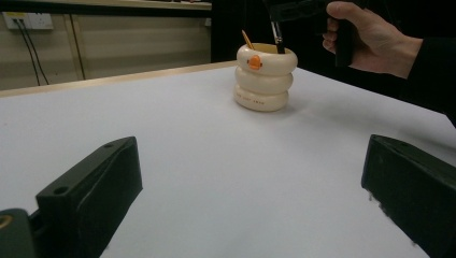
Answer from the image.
(1) width check, the cup vs 23 cm: is it wider
Reply YES or NO.
Solution: NO
